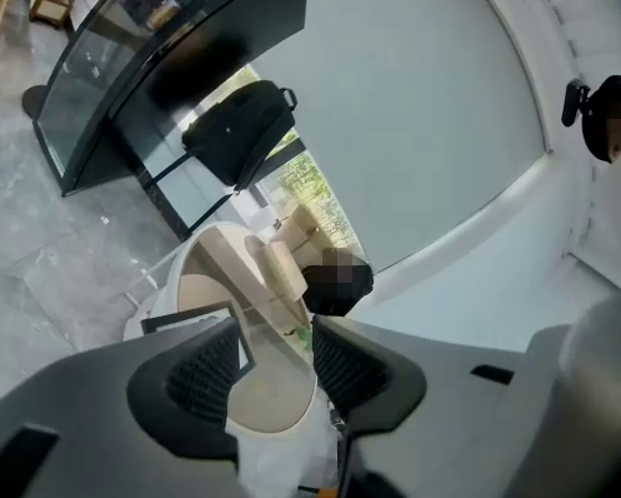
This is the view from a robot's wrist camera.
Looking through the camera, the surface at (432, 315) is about 1095 millimeters away.
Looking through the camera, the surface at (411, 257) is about 1228 millimeters away.
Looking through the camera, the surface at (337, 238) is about 1397 millimeters away.
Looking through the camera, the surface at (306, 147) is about 899 millimeters away.
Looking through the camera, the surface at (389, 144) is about 916 millimeters away.
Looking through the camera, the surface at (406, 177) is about 1002 millimeters away.
